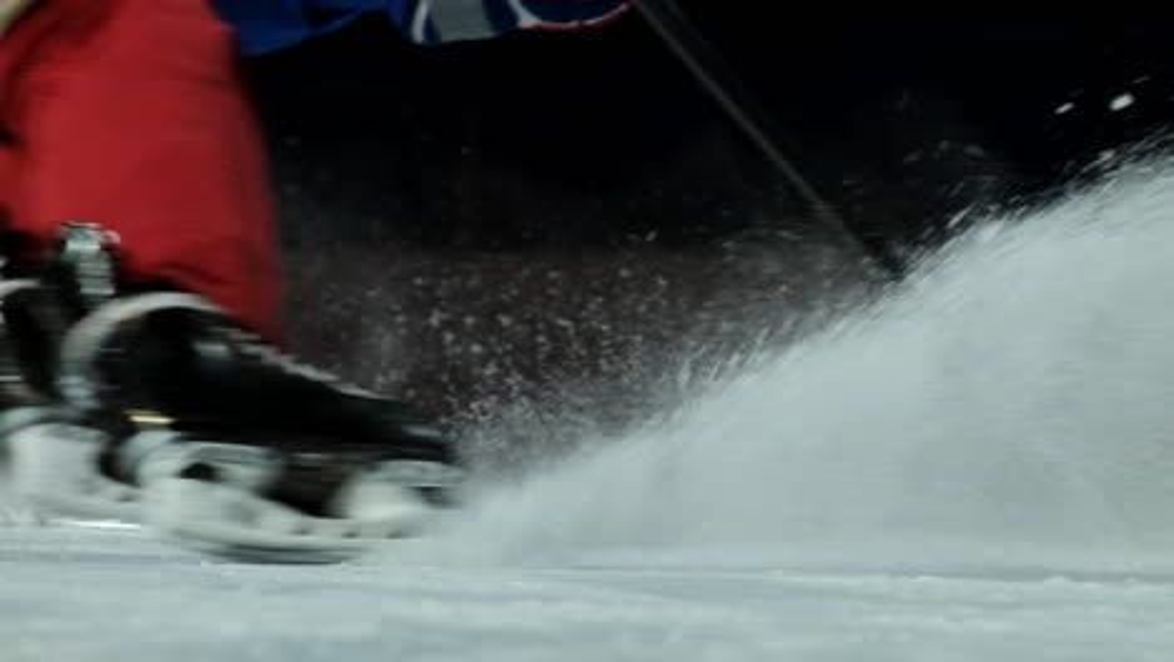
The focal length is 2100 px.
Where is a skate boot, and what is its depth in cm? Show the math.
Pixel: (239, 430)
Opposite edges: (48, 279), (425, 530)
Apparent size = √((425 − 48)² + (530 − 279)²) = 453 px
True size ≈ 36.3 cm
Depth = focal length × true size ÷ apparent size = 2100 × 36.3 ÷ 453 = 168.3 cm
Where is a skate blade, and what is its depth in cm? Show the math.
Pixel: (267, 525)
Opposite edges: (144, 512), (415, 535)
Apparent size = √((415 − 144)² + (535 − 512)²) = 272 px
True size ≈ 20.7 cm
Depth = focal length × true size ÷ apparent size = 2100 × 20.7 ÷ 272 = 159.8 cm
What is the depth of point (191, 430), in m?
1.662
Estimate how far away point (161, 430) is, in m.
1.667
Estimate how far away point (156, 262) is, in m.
2.240
